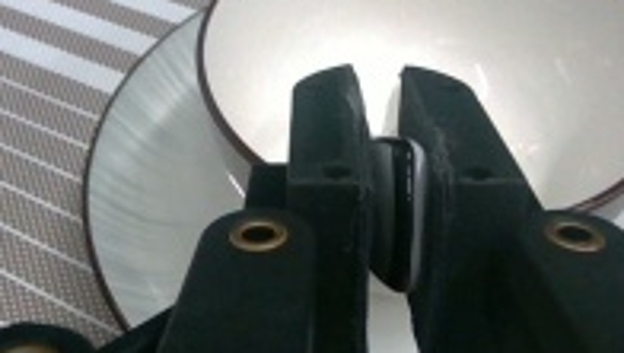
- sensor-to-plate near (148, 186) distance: 210 mm
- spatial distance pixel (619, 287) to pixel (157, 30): 244 mm
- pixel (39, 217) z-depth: 225 mm
